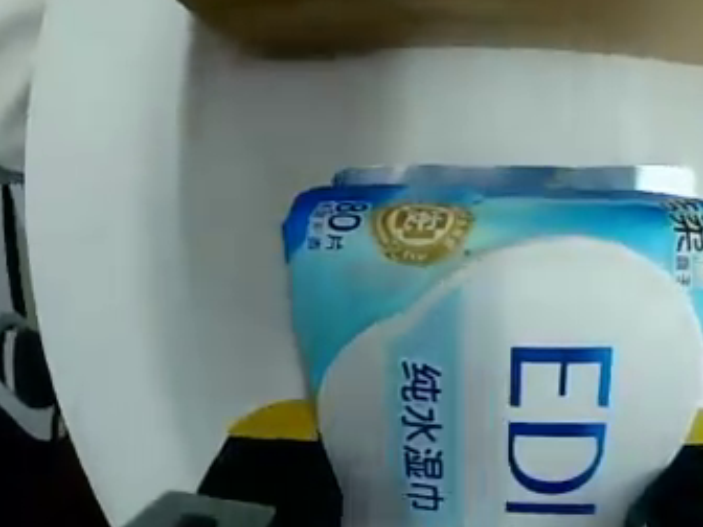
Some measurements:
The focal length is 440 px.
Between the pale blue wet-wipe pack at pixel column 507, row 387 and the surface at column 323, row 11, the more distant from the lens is the surface at column 323, row 11.
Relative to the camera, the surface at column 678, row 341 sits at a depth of 2 inches.
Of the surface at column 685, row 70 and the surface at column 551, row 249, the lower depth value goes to the surface at column 551, row 249.
